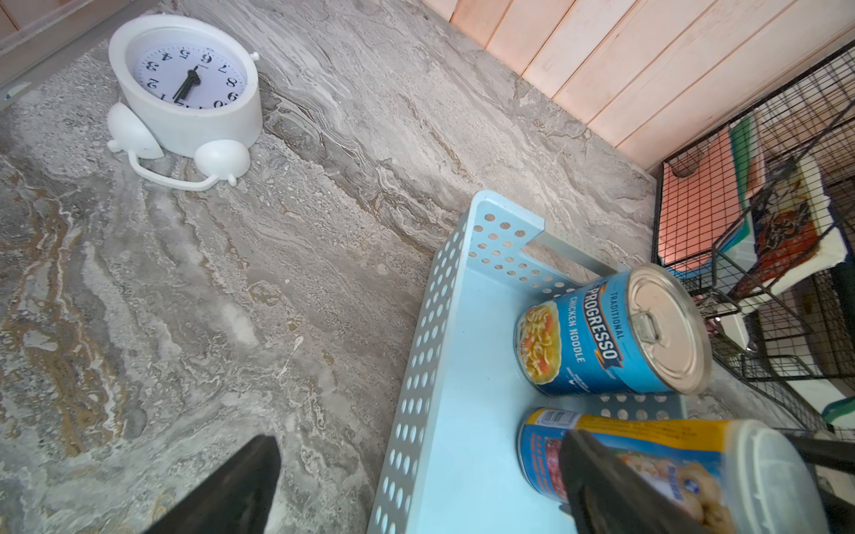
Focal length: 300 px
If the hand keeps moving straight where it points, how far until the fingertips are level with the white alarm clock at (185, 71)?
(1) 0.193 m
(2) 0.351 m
1
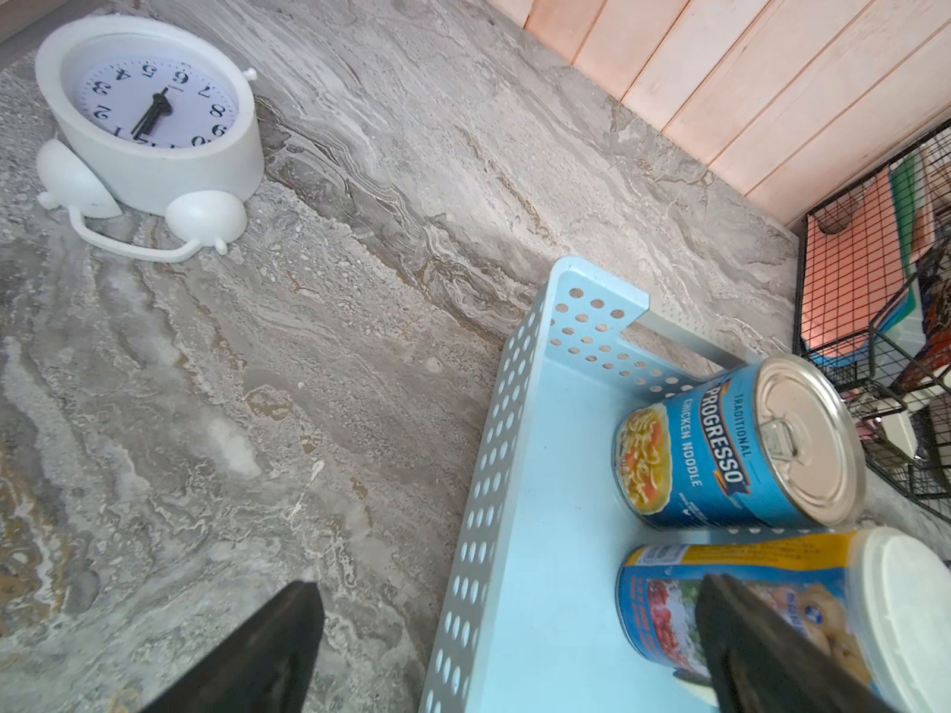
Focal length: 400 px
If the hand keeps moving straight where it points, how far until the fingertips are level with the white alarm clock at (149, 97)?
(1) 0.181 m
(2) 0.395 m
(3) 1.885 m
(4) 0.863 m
1
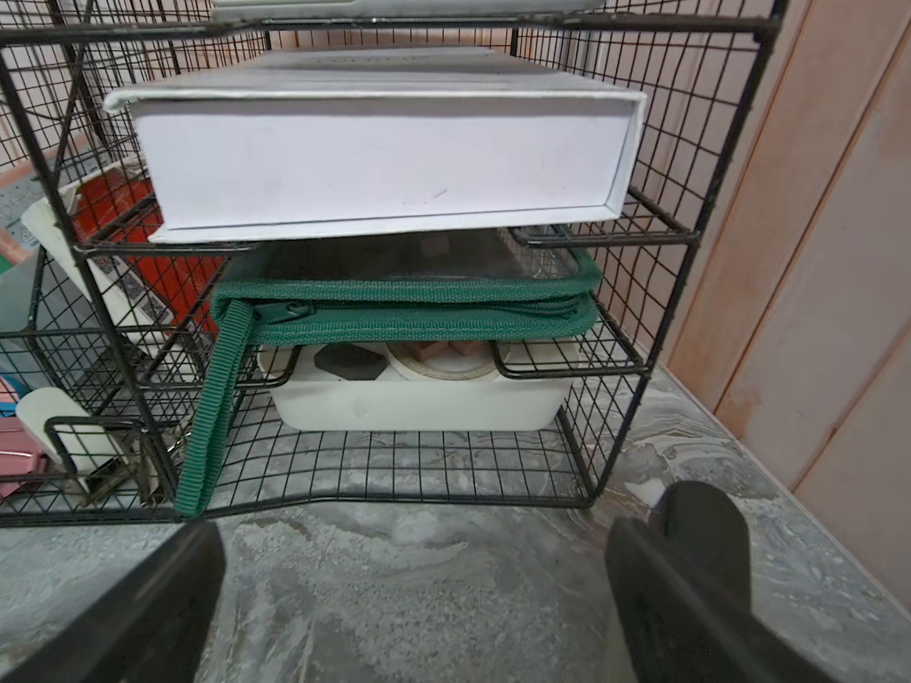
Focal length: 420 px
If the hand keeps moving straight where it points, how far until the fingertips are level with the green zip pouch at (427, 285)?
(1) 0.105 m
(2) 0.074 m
1
